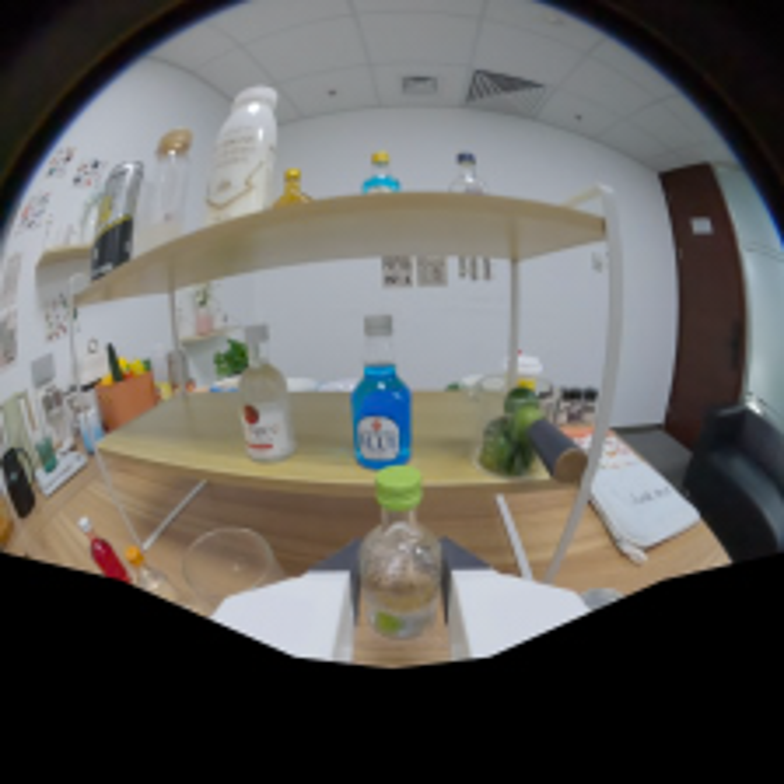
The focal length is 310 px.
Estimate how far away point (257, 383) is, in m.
0.192
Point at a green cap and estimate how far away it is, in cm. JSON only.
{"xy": [397, 488], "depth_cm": 9.8}
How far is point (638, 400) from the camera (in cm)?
197.8
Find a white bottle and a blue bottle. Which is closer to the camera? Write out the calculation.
White bottle: at (243, 159), depth ≈ 14.1 cm
Blue bottle: at (379, 400), depth ≈ 18.5 cm
Compare the depths: 14.1 < 18.5
Closer: white bottle
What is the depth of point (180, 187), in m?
0.167
